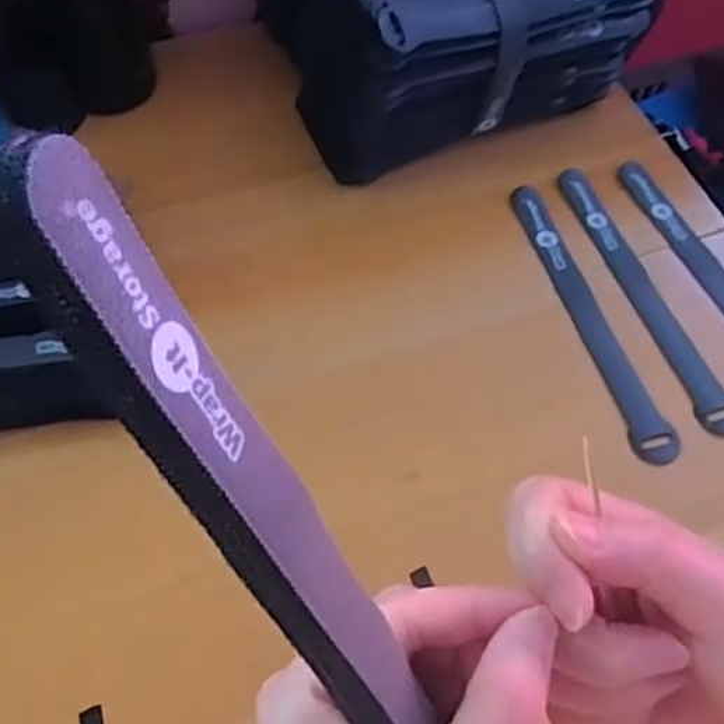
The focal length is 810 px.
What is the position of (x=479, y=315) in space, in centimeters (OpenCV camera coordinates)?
(7.3, -2.9, 49.9)

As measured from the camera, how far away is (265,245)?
20.75 inches

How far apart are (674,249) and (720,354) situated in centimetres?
8.3

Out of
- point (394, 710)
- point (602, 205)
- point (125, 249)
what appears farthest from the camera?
point (602, 205)

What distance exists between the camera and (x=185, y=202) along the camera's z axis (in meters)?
0.55

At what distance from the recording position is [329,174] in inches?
22.01

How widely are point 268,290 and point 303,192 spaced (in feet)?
0.27

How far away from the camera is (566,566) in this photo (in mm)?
213

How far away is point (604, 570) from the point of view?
213 mm

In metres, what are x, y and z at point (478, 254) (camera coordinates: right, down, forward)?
(0.075, -0.070, 0.522)

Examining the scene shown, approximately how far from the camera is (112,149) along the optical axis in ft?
1.84

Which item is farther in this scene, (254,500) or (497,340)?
(497,340)

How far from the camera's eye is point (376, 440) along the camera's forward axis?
49.1cm

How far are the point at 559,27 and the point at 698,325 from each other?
21.0cm

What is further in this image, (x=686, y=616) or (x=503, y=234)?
(x=503, y=234)

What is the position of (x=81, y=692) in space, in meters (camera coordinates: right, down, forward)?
(-0.141, 0.166, 0.413)

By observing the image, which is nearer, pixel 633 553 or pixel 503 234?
pixel 633 553

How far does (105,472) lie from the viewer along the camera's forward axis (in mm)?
455

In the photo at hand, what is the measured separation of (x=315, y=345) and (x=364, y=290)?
0.154 feet

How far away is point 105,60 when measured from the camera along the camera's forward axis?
1.877 feet

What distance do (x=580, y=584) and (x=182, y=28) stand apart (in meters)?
0.60

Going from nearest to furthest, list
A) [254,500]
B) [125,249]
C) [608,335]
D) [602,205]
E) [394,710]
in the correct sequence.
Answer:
[125,249] < [254,500] < [394,710] < [608,335] < [602,205]

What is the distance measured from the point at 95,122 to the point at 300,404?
0.26 m
